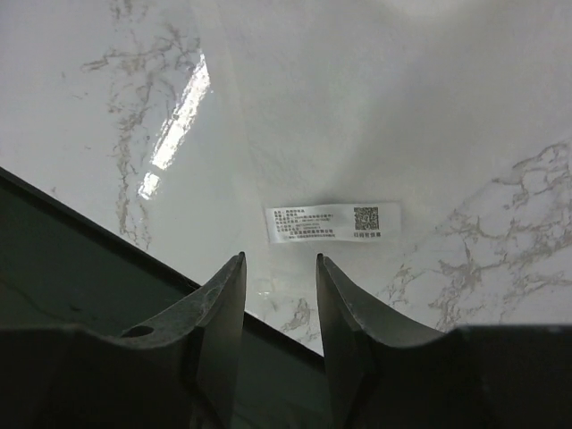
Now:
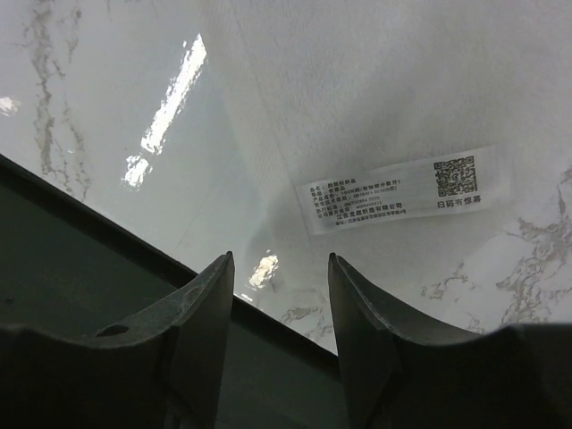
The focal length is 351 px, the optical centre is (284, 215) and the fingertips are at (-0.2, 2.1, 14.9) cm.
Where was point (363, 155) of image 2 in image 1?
[310, 195]
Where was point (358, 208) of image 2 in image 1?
[305, 229]
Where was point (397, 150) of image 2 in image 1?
[331, 195]
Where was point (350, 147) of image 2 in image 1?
[303, 189]
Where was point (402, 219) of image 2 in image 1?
[332, 240]
